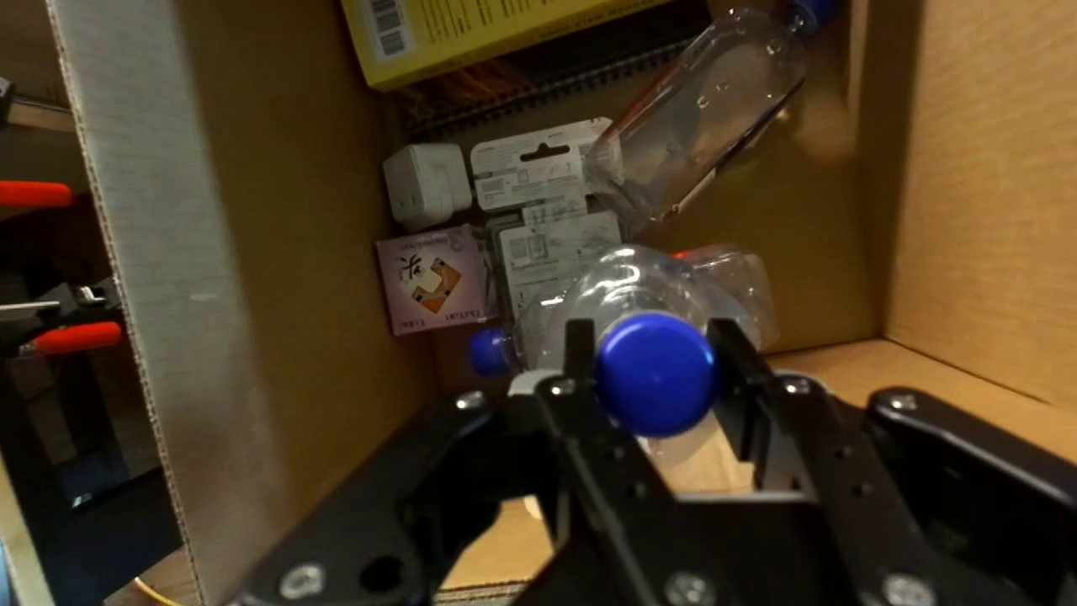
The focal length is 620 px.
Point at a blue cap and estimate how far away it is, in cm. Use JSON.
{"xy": [656, 380], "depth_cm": 14.6}
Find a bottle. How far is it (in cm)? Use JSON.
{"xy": [708, 106], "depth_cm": 38.1}
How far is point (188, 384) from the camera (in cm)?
22.1
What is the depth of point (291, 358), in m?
0.28
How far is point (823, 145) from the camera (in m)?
0.40
